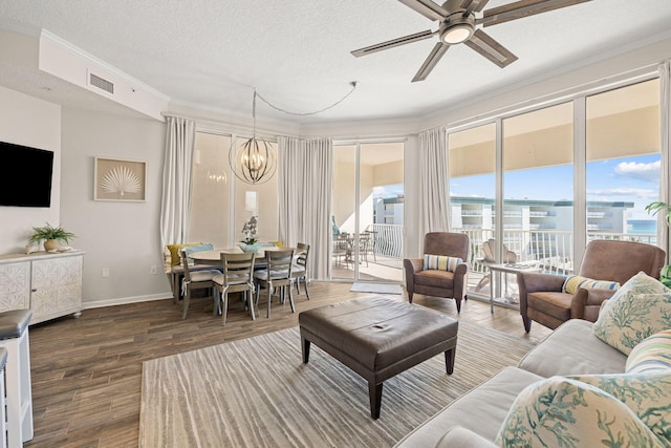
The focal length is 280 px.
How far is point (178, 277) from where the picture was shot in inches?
157

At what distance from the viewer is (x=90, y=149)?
3844 millimetres

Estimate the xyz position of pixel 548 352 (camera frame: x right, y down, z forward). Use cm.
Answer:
(120, 72, 161)

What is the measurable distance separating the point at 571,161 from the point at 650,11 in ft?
5.05

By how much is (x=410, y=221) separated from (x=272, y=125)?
10.3 ft

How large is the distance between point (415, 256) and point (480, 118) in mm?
2467

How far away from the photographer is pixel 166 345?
272 centimetres

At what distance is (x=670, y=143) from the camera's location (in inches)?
107

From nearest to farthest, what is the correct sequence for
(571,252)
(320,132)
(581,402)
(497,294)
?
(581,402), (571,252), (497,294), (320,132)

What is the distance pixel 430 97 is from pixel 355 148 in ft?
5.52

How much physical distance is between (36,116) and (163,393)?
3703 mm

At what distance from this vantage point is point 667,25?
2.68 meters

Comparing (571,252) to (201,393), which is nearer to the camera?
(201,393)

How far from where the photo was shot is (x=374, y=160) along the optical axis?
5.86 meters

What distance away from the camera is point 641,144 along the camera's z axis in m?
3.18

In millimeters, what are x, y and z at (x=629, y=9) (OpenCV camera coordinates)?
(2555, -1858, 2475)

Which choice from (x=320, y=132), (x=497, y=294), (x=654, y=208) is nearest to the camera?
(x=654, y=208)

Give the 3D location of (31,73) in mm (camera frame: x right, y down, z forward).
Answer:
(-3034, -1499, 2848)

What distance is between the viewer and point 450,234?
4316mm

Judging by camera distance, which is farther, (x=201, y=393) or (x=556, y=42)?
(x=556, y=42)

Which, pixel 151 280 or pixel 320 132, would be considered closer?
pixel 151 280

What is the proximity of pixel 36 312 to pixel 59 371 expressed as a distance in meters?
1.23

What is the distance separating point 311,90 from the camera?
4.09 m
